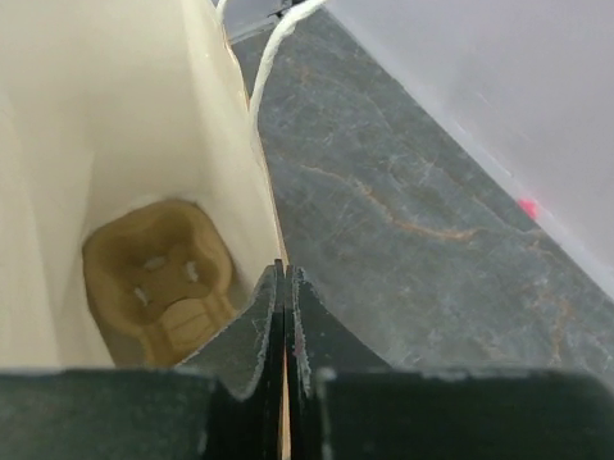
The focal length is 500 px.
**Find the distance between the point at (539, 137) and the camera. [cm] Round it.**
45

**Find the distance between the point at (540, 158) and the camera. [cm] Round it.**
46

**Find the distance between the point at (130, 53) and the camera. [cm] Round it.**
27

**Find the distance between the point at (369, 30) and the camera. [cm] Round it.**
58

**Find the distance between the point at (391, 51) and the camera. [cm] Round it.**
57

**Find the distance between the point at (476, 214) and the camera. [cm] Round it.**
48

**I want to know how far the point at (305, 233) is from the camera. [cm] Round it.**
47

**Taking depth into account, what's the distance between the point at (539, 137) and the point at (391, 51) (cm)? Round it.**
20

